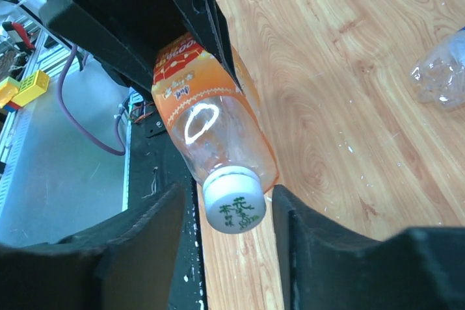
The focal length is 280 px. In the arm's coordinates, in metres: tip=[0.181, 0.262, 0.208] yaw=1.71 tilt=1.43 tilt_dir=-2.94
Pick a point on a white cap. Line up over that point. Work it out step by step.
White cap: pixel (234, 201)
Where the gripper would land: (227, 188)
Gap right in the picture ~ 0.010 m
Gap up in the picture ~ -0.014 m
Picture right, in the arm's axes = (cos(yaw), sin(yaw)) = (cos(1.71), sin(1.71)) = (-0.139, 0.990)
Picture up, in the arm's axes = (-sin(yaw), cos(yaw)) = (-0.990, -0.139)
Move = gap right * picture right + gap up * picture up = 0.010 * (-0.139, 0.990) + (-0.014) * (-0.990, -0.139) = (0.012, 0.012) m
New position = tip + move = (0.181, 0.262) + (0.012, 0.012) = (0.193, 0.274) m
Distance to move = sqrt(0.012**2 + 0.012**2) = 0.017 m
Lined up before the move (within 0.02 m)? 0.017 < 0.02, so yes
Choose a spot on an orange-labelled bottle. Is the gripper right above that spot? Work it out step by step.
Orange-labelled bottle: pixel (207, 110)
Where the gripper would land: (227, 188)
Gap right in the picture ~ -0.003 m
Gap up in the picture ~ 0.039 m
Picture right, in the arm's axes = (cos(yaw), sin(yaw)) = (cos(1.71), sin(1.71)) = (-0.139, 0.990)
Picture up, in the arm's axes = (-sin(yaw), cos(yaw)) = (-0.990, -0.139)
Move = gap right * picture right + gap up * picture up = -0.003 * (-0.139, 0.990) + 0.039 * (-0.990, -0.139) = (-0.038, -0.008) m
New position = tip + move = (0.181, 0.262) + (-0.038, -0.008) = (0.143, 0.254) m
Distance to move = sqrt((-0.038)**2 + (-0.008)**2) = 0.039 m
Lined up (within 0.02 m)? 0.039 >= 0.02, so no
